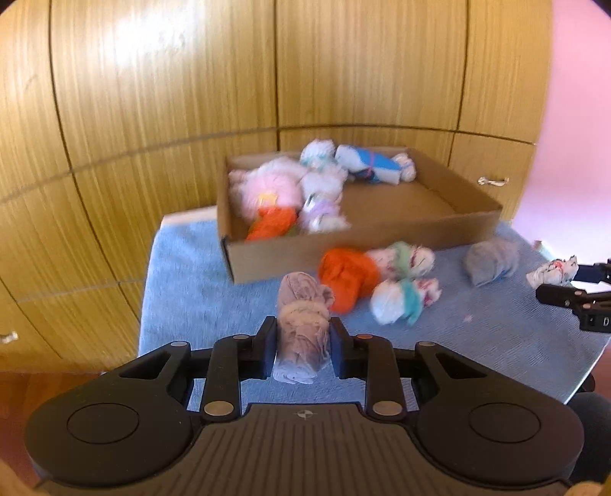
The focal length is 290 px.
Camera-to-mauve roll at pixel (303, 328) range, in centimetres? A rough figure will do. ~12 centimetres
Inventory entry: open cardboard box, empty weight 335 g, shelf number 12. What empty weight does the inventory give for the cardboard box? 335 g
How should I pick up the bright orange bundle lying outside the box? Grip it gently around the middle so the soft wrapping keeps its shape and neighbouring bundles aren't disturbed.
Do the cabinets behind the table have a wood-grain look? Yes, they do.
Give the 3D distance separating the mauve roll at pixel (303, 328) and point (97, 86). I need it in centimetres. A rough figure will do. ~44 centimetres
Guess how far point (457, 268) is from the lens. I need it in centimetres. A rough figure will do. ~27 centimetres
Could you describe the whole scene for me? A table covered with a blue cloth holds an open cardboard box and a number of small, soft-looking bundles, some in the box and some on the cloth. A black gripper in the foreground holds a pale bundle, and another black gripper at the right is near a pale bundle too. Behind the table are wood-grain cabinets and a pink wall.
